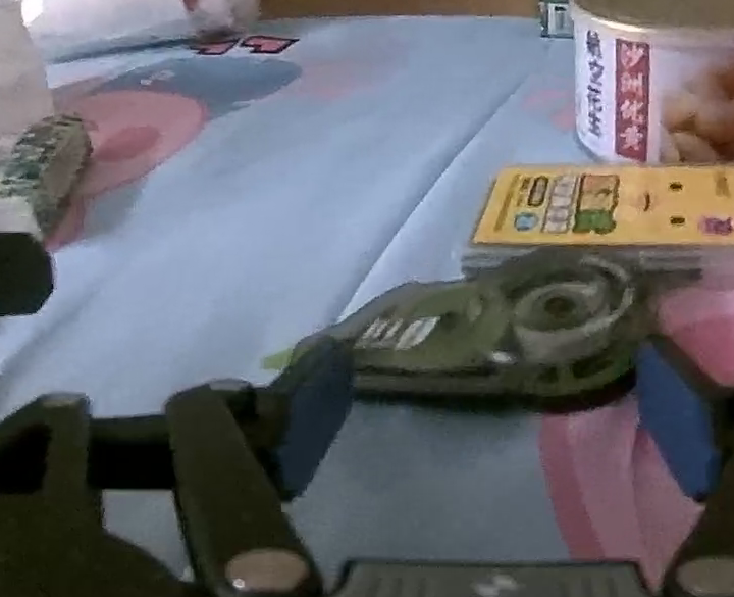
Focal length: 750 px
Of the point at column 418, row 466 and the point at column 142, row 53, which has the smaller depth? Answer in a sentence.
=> The point at column 418, row 466 is nearer.
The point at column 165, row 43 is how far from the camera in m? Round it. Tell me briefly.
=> About 0.45m.
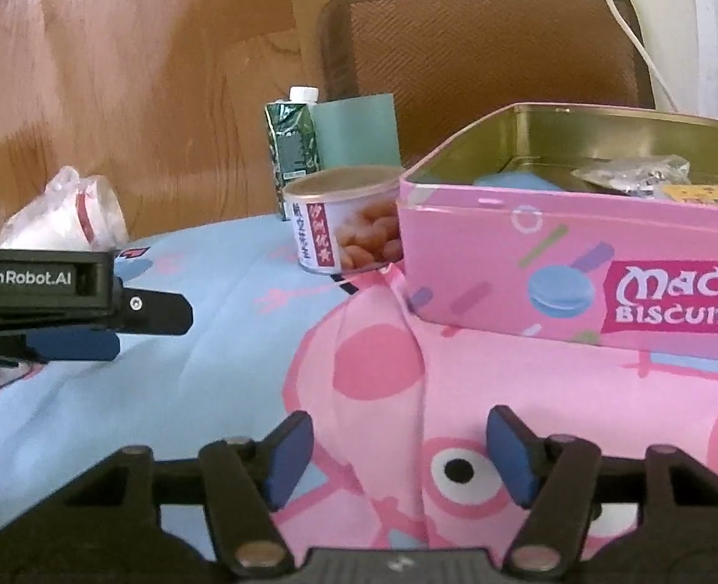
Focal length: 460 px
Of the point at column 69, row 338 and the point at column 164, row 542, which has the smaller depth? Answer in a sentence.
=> The point at column 164, row 542 is nearer.
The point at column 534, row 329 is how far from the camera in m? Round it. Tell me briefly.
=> About 0.20m.
